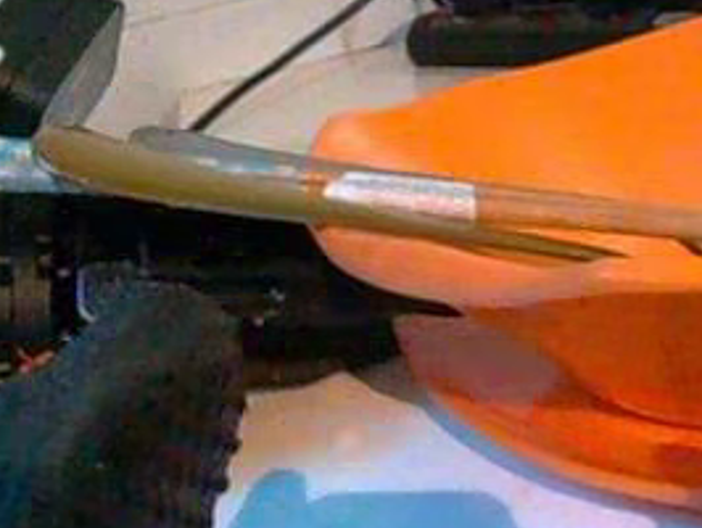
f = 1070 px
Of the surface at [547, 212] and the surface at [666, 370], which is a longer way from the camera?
The surface at [547, 212]
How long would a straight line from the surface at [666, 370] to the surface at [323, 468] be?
Roughly 10.6 cm
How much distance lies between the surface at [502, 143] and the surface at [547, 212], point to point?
Roughly 7.7 cm
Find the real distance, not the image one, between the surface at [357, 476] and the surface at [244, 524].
Roughly 2.8 cm
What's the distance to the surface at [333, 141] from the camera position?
Roughly 27.2 cm
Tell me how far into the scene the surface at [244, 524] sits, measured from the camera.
Roughly 25.2 cm
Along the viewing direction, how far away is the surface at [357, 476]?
Roughly 25.3 cm
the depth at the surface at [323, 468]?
Roughly 26.0 cm
